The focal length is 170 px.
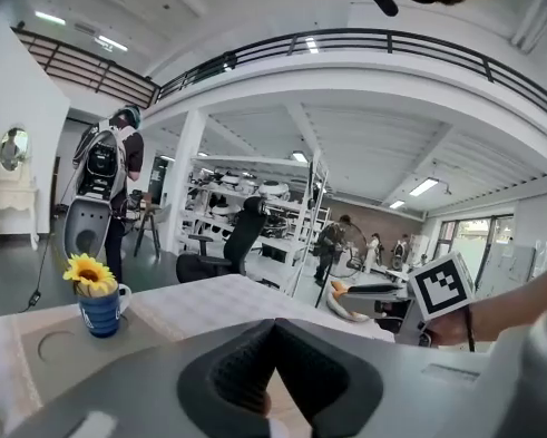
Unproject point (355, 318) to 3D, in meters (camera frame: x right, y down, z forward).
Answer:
(1.228, 1.450, 2.079)

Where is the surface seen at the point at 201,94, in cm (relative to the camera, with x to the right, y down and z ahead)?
(-112.8, -198.8, 224.7)

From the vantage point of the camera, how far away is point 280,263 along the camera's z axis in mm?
2209

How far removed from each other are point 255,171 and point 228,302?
2293 mm

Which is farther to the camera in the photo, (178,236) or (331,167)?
(331,167)

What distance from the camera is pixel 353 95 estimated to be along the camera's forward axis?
1.375 metres

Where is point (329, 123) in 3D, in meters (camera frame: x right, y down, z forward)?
(0.861, -1.520, 2.418)

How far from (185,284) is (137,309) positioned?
203mm

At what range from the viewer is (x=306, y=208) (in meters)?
1.563

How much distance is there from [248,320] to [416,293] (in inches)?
16.66

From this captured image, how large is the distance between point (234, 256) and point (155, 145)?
5.326 metres

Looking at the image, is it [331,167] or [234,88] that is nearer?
[234,88]

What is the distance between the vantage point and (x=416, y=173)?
264.1 centimetres

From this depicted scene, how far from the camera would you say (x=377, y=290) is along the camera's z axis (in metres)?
0.257

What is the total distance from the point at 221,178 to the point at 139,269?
1.565 metres

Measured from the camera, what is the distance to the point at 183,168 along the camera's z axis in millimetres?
2370

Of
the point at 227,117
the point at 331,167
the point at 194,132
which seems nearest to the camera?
the point at 194,132

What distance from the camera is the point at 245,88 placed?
6.078 feet

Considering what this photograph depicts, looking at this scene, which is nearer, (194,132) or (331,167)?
(194,132)

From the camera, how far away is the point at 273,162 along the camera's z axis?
174.8 cm

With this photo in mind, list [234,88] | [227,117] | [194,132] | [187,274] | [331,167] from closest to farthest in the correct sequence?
1. [187,274]
2. [234,88]
3. [194,132]
4. [227,117]
5. [331,167]

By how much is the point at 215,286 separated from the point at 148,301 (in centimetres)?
24.1

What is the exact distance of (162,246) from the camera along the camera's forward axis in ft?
8.024
